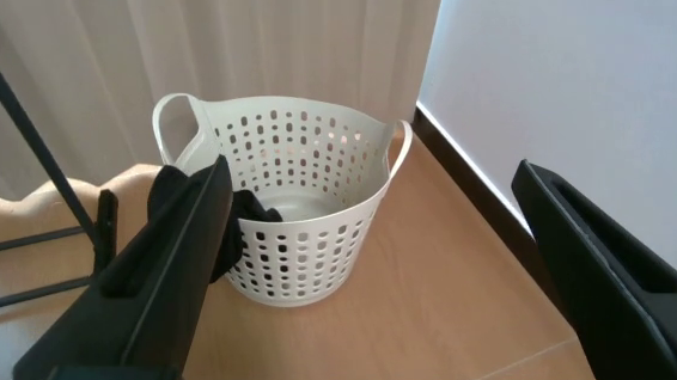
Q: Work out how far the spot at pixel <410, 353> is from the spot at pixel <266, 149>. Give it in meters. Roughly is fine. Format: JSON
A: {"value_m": 0.55}
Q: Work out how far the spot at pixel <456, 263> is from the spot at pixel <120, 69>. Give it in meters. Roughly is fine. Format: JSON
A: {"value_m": 0.92}
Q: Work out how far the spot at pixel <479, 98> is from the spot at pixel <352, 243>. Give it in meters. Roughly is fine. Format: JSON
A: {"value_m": 0.59}
